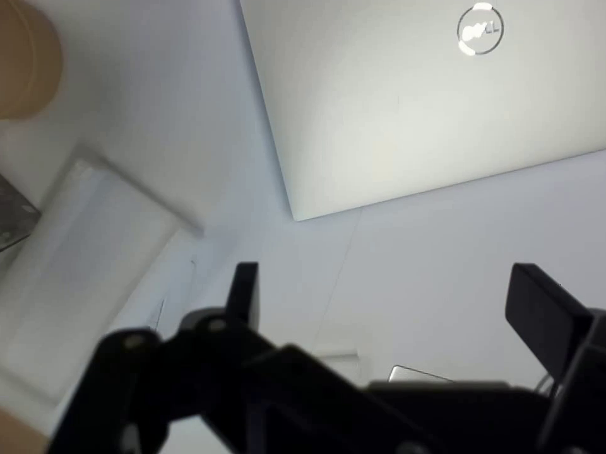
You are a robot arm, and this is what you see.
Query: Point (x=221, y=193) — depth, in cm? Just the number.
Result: 38.5
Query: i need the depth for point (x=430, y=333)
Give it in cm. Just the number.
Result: 42.2
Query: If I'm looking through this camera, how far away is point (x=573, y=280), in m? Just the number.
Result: 0.419
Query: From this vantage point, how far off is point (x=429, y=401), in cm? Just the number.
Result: 9.2
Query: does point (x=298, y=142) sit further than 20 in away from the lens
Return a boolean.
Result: false
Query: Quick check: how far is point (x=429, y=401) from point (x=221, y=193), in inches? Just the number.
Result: 12.4
